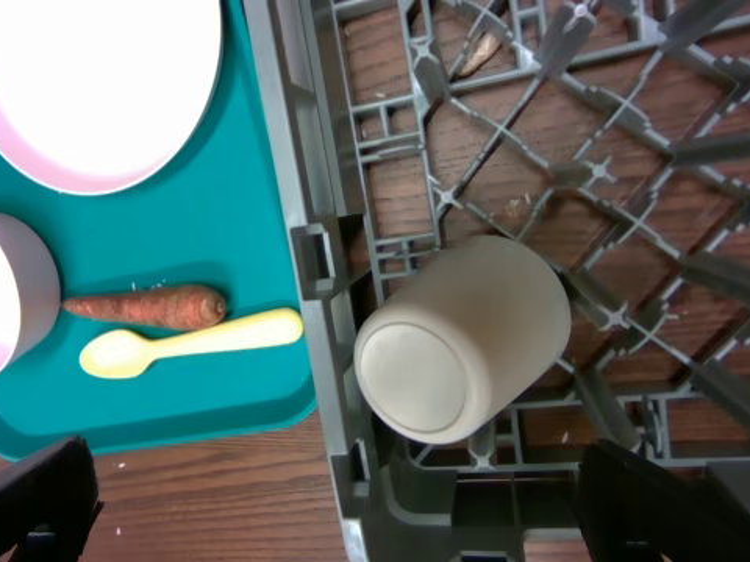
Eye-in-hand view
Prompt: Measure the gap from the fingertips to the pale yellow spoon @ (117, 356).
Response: I estimate 0.280 meters.

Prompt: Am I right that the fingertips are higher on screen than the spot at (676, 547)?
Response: Yes.

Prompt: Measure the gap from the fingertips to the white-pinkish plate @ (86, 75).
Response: I estimate 0.314 meters.

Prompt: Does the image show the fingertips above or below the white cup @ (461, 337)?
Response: In the image, the fingertips are below the white cup @ (461, 337).

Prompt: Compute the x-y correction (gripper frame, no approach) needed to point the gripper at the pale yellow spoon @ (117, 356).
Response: The sideways and vertical offset from the gripper's axis to the pale yellow spoon @ (117, 356) is 0.145 meters to the left and 0.115 meters down.

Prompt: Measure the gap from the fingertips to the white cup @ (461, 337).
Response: I estimate 0.089 meters.

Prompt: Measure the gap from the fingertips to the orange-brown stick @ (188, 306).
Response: I estimate 0.224 meters.

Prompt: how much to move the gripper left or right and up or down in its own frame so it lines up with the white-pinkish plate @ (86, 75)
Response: The gripper should go 0.157 meters to the left and 0.056 meters up.

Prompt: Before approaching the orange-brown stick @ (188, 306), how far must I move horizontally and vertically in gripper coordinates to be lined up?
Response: The alignment correction needed for the orange-brown stick @ (188, 306) in the tool frame is 0.088 meters to the left and 0.069 meters down.

